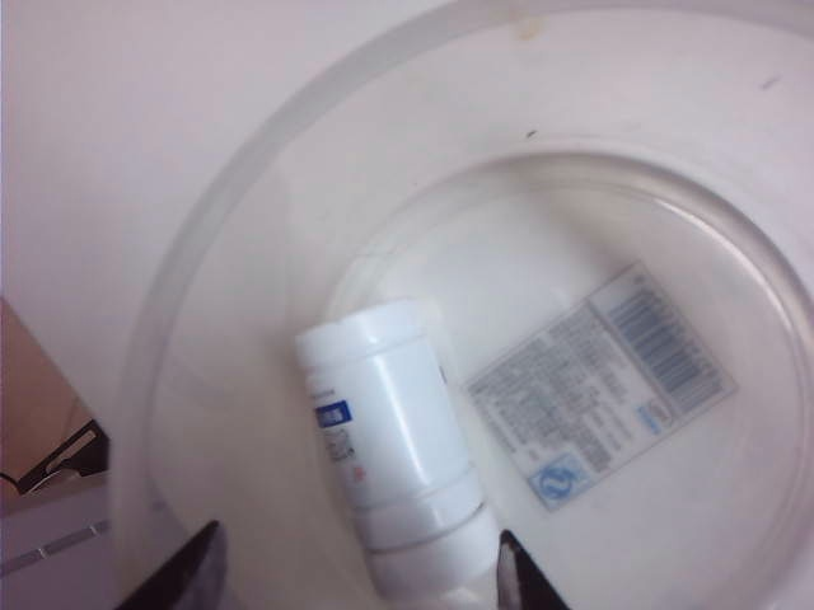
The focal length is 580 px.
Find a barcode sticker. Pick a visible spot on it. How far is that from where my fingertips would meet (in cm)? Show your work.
Where the fingertips would meet: at (360, 528), depth: about 9.6 cm
Barcode sticker: at (603, 384), depth: about 15.4 cm
Forward = object depth - fingertip depth = 15.4 - 9.6 = 5.8 cm
Right of the fingertips: about 5.9 cm
Down from the fingertips: about -1.6 cm
Distance = sqrt(forward^2 + right^2 + down^2) = sqrt(5.8^2 + 5.9^2 + (-1.6)^2) = 8.4 cm
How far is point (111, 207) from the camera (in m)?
0.180
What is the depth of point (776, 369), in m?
0.147
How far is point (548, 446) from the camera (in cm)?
15.7
